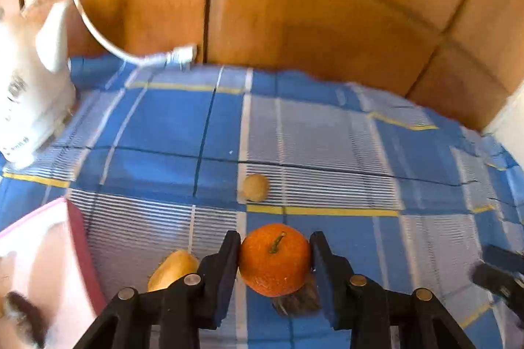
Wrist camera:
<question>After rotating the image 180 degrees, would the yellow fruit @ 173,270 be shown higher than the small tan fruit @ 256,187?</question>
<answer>Yes</answer>
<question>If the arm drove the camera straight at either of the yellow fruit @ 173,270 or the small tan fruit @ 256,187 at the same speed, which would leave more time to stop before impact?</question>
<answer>The small tan fruit</answer>
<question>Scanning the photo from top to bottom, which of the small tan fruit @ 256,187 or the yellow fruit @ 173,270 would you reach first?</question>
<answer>The small tan fruit</answer>
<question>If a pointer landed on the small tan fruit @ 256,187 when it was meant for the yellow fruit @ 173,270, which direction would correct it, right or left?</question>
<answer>Left</answer>
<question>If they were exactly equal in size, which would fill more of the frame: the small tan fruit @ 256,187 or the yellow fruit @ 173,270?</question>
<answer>The yellow fruit</answer>
